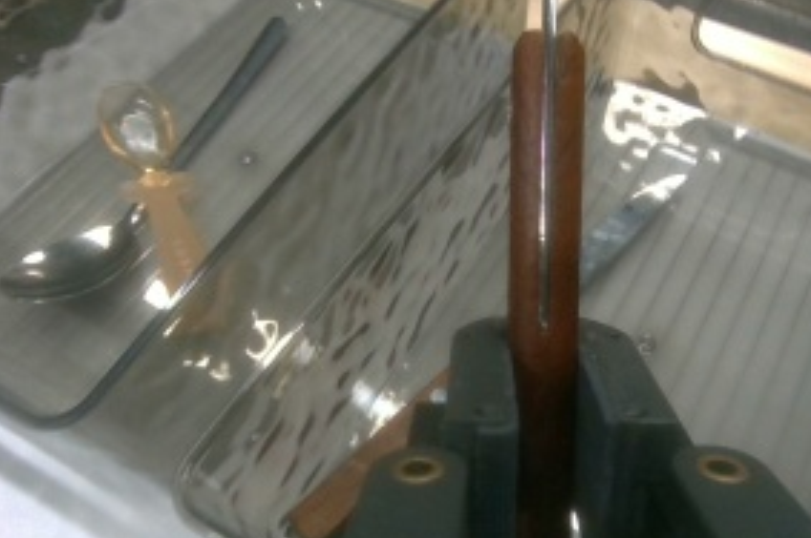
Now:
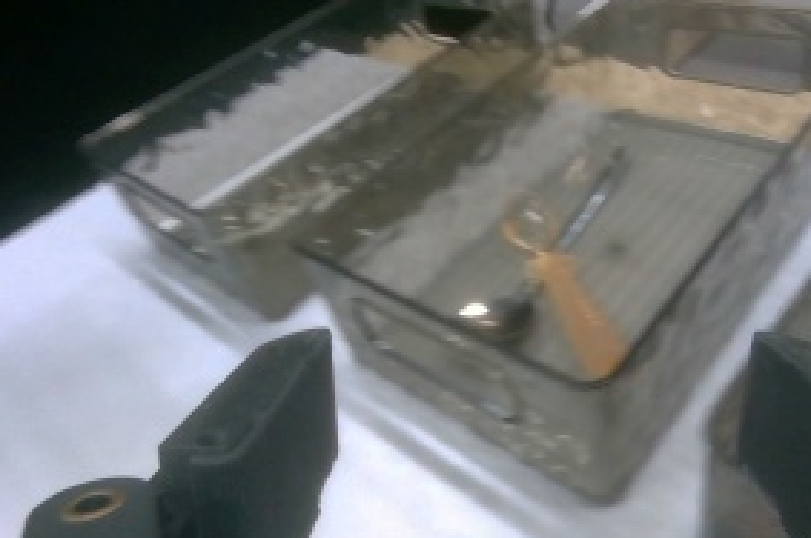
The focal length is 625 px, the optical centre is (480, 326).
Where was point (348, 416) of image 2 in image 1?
out of view
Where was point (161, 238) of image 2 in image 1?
out of view
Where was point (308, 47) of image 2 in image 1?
out of view
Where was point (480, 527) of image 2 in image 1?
[40, 533]
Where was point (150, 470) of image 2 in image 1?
out of view
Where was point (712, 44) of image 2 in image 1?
out of view
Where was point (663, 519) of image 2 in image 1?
hidden
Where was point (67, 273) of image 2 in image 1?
out of view
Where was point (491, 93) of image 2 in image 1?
out of view
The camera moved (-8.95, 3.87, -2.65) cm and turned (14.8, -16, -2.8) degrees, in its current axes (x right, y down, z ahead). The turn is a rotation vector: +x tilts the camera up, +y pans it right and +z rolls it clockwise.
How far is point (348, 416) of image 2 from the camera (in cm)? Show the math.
In image 1: out of view, so can't triangulate
Estimated depth ≈ 28.6 cm
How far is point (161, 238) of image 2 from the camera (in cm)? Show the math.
In image 1: out of view, so can't triangulate
Estimated depth ≈ 37.8 cm
